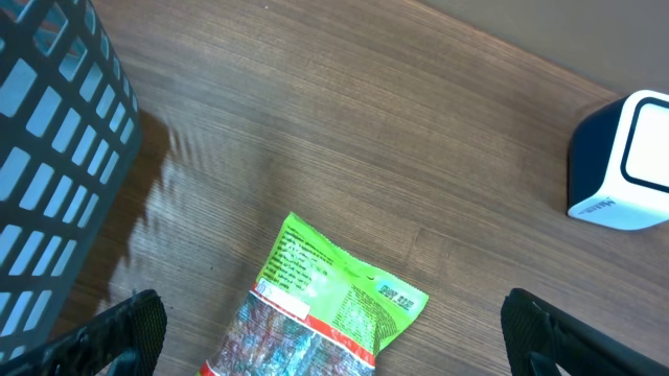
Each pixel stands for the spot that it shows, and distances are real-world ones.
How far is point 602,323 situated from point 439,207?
202mm

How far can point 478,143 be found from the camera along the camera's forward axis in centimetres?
38.6

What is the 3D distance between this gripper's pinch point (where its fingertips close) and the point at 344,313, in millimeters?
187

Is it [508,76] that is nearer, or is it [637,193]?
[637,193]

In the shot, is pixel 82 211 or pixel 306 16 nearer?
pixel 82 211

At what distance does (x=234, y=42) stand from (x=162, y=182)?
177 millimetres

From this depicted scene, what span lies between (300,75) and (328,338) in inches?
10.71

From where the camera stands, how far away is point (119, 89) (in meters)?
0.25

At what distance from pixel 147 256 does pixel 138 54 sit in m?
0.22

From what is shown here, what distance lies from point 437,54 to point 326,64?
14.1cm

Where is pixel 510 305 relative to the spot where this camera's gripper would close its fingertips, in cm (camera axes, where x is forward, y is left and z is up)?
(-0.3, -4.9, 0.2)

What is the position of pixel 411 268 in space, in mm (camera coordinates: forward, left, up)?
(331, -75, -78)

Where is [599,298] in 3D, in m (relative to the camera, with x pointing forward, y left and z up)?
(0.350, -0.276, -0.114)

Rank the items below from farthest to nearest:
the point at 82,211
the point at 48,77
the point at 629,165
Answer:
the point at 629,165 > the point at 82,211 > the point at 48,77

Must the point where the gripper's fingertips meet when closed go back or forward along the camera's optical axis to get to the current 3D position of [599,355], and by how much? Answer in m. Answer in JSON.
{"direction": "back", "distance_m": 0.033}

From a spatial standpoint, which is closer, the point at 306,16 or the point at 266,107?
the point at 266,107

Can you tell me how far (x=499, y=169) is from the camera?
1.247ft

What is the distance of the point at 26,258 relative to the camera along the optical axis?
0.20m

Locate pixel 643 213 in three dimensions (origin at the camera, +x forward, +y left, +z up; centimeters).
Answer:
(33.3, -30.7, -2.4)

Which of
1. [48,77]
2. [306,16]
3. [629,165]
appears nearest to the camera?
[48,77]

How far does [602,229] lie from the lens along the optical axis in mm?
376

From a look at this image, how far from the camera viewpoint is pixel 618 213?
0.34m

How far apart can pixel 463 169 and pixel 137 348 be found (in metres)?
0.35

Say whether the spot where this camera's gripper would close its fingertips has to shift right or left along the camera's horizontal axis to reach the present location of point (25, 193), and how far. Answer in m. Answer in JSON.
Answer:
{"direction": "left", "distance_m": 0.167}

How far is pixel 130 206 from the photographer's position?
310 mm

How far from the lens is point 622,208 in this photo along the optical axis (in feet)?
1.10

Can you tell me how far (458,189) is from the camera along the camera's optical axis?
365mm
